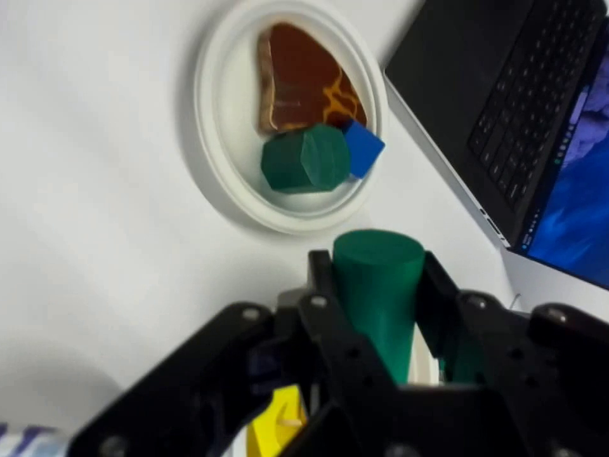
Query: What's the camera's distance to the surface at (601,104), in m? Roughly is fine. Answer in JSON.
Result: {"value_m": 0.51}
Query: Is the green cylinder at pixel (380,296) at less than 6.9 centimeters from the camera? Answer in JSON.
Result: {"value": false}
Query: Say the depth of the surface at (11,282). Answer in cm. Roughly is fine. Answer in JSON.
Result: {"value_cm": 21}
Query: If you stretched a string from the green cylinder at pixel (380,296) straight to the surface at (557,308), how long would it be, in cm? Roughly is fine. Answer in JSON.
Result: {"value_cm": 5}
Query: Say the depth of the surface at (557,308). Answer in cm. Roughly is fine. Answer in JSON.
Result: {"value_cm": 12}
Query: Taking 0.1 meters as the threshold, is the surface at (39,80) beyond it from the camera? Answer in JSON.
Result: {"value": true}
